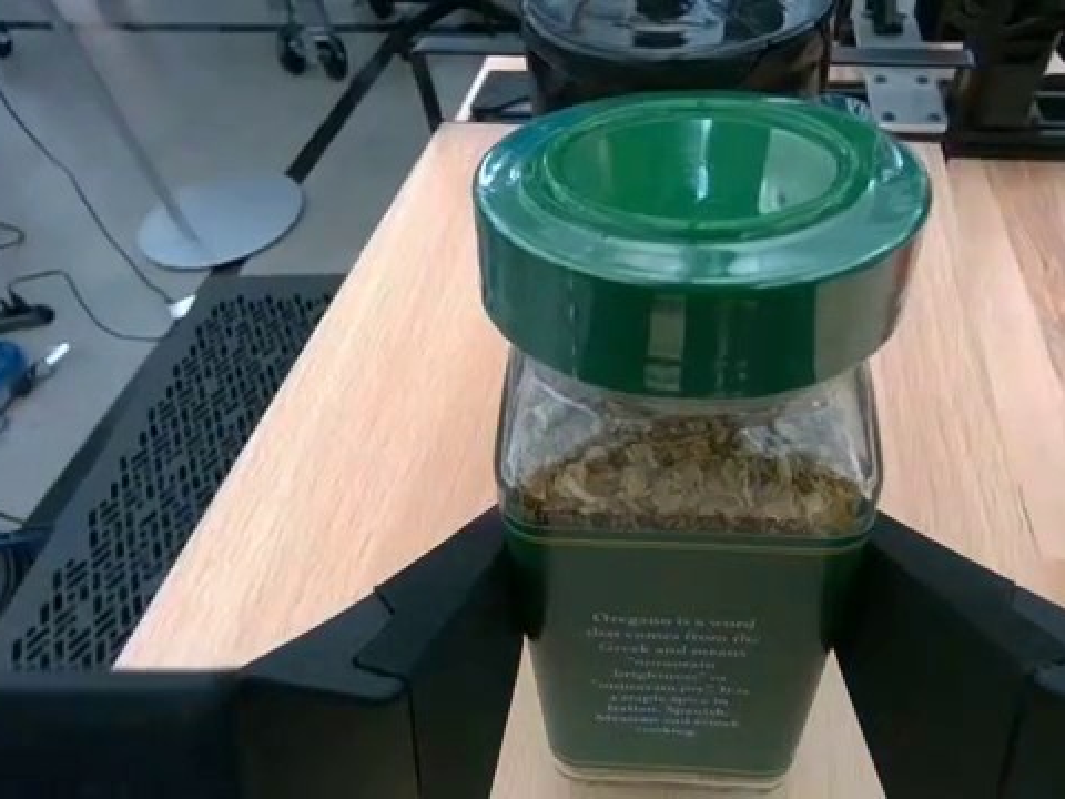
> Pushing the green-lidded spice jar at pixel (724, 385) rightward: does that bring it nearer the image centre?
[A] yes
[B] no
B
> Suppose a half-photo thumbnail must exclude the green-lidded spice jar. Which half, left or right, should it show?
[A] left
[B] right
A
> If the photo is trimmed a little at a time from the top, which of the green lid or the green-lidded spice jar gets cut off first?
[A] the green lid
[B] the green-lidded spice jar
A
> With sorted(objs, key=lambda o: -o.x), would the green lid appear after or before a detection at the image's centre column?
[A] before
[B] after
A
